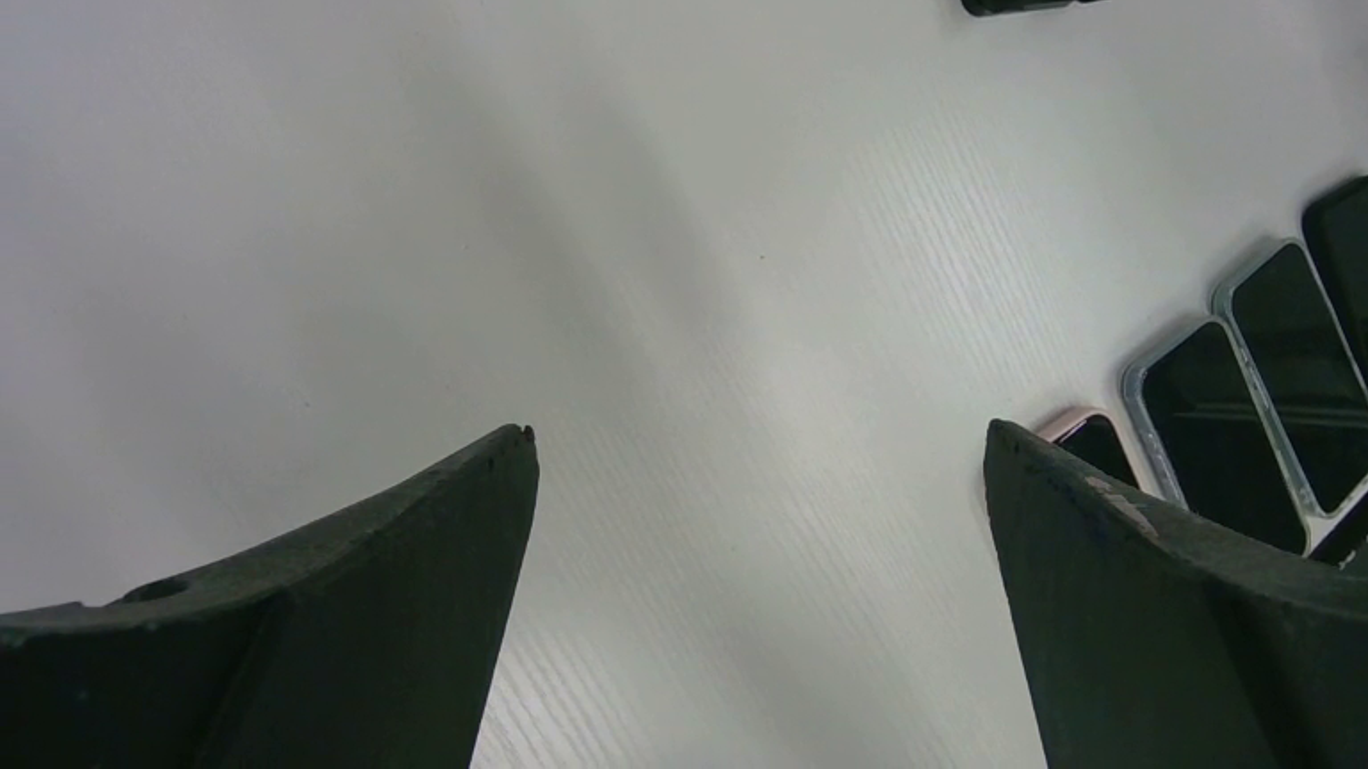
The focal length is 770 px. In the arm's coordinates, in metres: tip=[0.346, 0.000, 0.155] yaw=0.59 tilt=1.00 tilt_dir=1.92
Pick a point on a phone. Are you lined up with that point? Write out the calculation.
Phone: pixel (1203, 431)
Where the gripper would land if lowered straight down: (625, 423)
Gap right in the picture: about 0.291 m
Gap up in the picture: about -0.009 m
Picture right, in the arm's axes = (cos(yaw), sin(yaw)) = (cos(0.59), sin(0.59)) = (0.831, 0.556)
Picture up, in the arm's axes = (-sin(yaw), cos(yaw)) = (-0.556, 0.831)
Move = gap right * picture right + gap up * picture up = 0.291 * (0.831, 0.556) + (-0.009) * (-0.556, 0.831) = (0.247, 0.154) m
New position = tip + move = (0.346, 0.000) + (0.247, 0.154) = (0.593, 0.154) m
Distance to move = sqrt(0.247^2 + 0.154^2) = 0.291 m
Lined up (within 0.02 m)? 0.291 >= 0.02, so no
